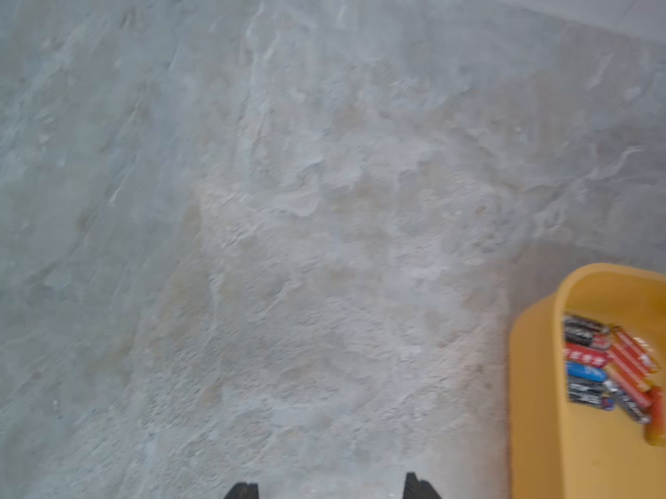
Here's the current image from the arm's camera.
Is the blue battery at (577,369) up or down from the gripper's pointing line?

down

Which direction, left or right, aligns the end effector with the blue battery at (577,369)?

right

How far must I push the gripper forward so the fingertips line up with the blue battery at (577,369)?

0.149 metres

